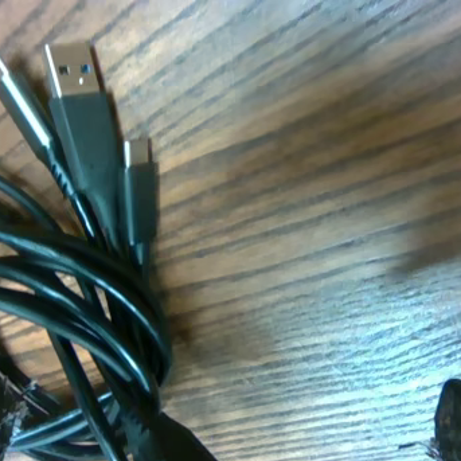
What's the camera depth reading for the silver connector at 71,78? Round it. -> Approximately 12 cm.
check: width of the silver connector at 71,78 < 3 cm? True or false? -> true
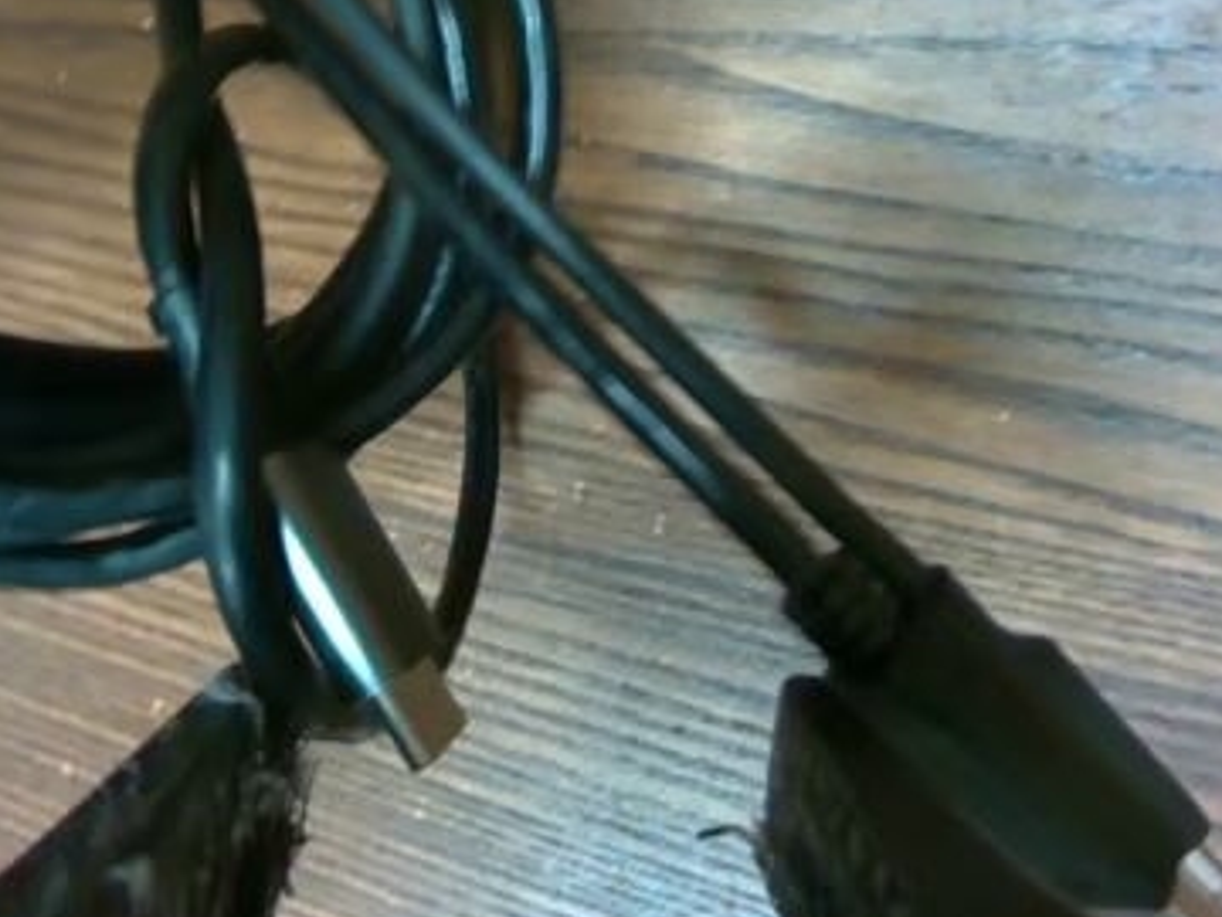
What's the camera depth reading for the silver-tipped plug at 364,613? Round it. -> Approximately 9 cm.
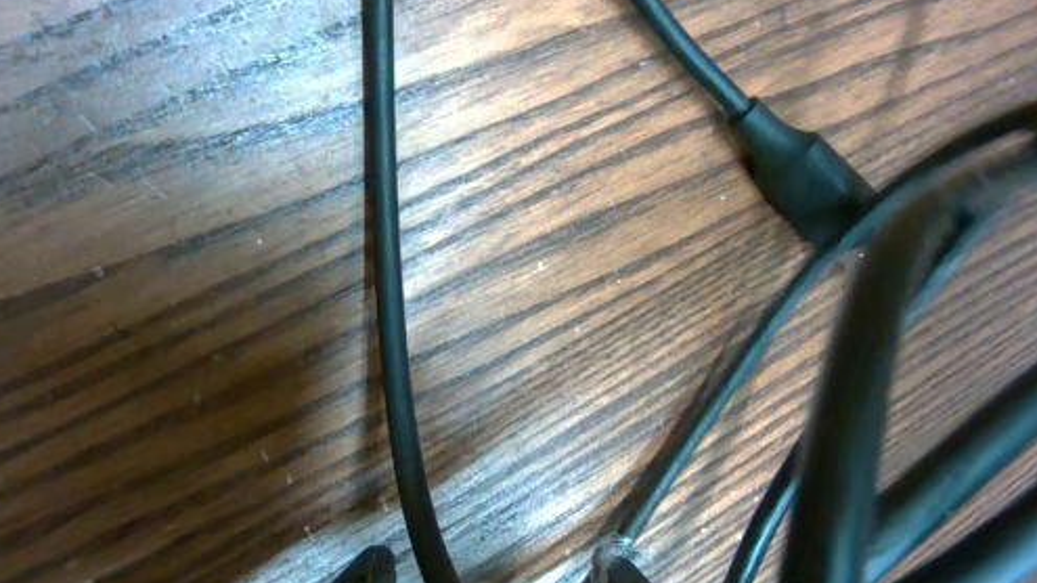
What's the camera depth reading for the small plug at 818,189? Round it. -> Approximately 13 cm.
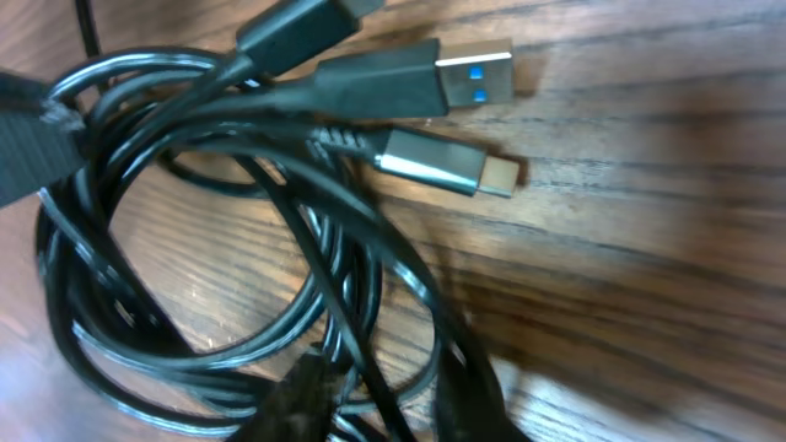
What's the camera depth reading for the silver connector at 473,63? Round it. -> Approximately 7 cm.
